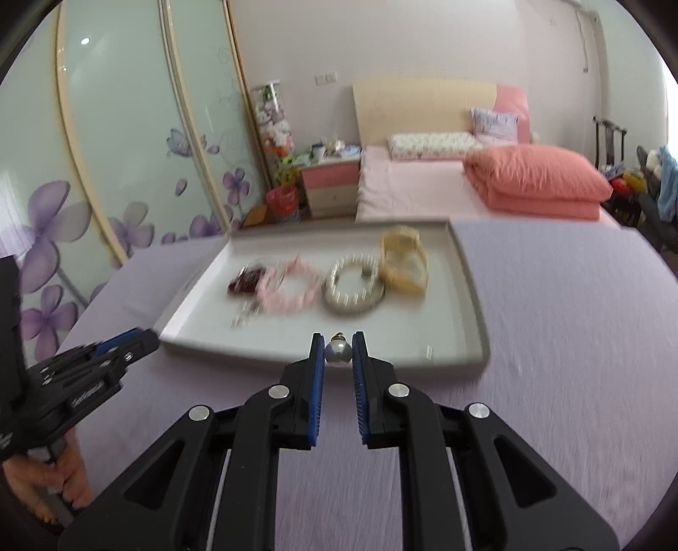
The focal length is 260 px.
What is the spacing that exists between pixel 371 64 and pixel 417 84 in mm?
389

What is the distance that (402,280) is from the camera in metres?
0.253

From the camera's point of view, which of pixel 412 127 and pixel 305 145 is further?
pixel 305 145

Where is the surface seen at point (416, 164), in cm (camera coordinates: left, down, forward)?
(-48.7, -68.8, 147.4)

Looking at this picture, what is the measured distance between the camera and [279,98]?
1.716 meters

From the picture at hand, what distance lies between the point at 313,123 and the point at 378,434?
7.430 feet

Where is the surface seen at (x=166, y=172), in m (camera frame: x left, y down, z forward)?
(0.911, -0.546, 1.087)

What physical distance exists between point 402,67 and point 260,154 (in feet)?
4.676

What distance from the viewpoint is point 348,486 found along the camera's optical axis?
13.3cm

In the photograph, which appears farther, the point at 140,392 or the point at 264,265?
the point at 264,265

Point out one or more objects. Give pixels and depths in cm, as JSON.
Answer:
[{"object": "pearl earring", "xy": [337, 351], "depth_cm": 11.8}]

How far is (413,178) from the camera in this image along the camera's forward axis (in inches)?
51.56

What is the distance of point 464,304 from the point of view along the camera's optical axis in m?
0.233

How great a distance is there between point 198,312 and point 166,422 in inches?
5.83

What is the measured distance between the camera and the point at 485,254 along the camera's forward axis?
0.961 feet

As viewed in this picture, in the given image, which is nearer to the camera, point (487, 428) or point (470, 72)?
point (487, 428)

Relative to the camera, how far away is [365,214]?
1088mm

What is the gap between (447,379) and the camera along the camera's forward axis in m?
0.178
